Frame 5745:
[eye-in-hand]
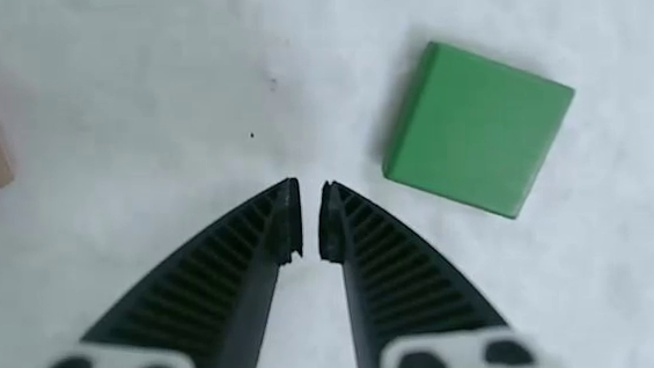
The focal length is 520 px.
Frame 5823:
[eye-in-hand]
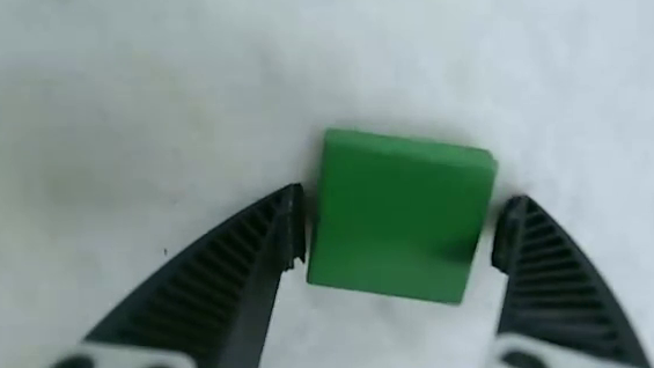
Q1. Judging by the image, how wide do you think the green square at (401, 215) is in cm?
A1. 3.6 centimetres

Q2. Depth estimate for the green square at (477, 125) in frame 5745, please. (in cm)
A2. 12.8 centimetres

